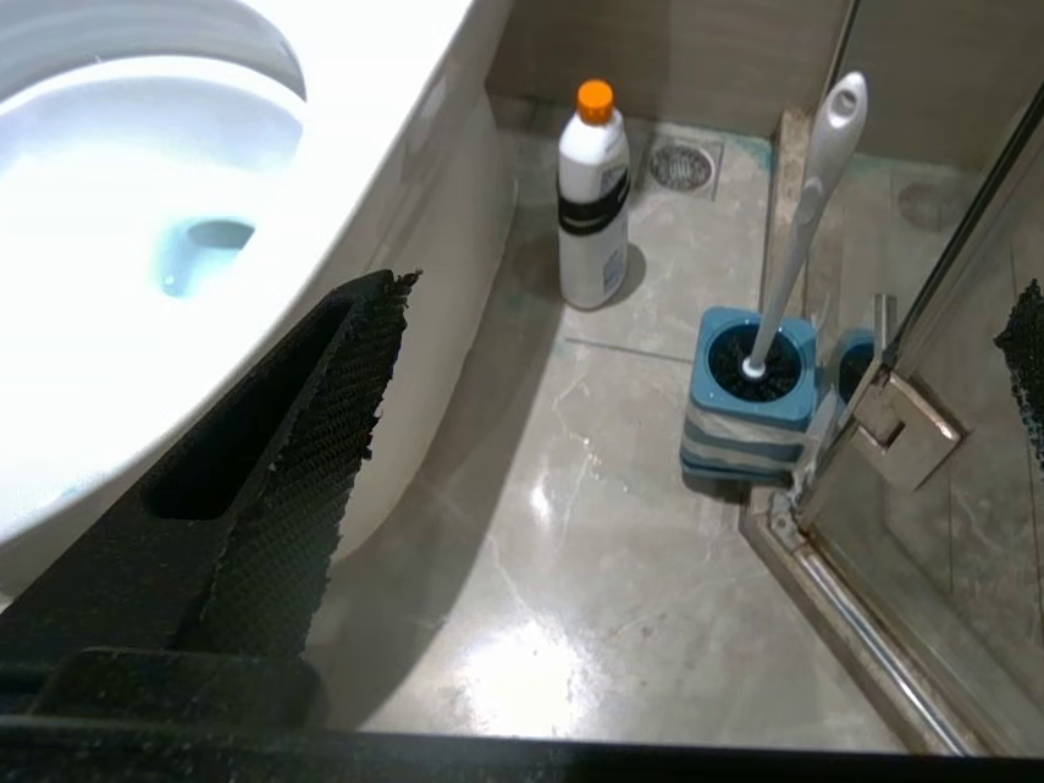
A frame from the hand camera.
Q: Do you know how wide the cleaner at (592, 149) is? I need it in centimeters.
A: 6.6 centimeters
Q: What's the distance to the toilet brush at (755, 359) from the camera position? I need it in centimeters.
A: 63.6 centimeters
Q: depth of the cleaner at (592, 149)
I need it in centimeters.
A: 69.6 centimeters
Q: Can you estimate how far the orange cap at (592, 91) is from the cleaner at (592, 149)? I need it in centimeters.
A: 4.9 centimeters
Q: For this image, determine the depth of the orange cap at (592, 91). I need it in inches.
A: 26.8 inches
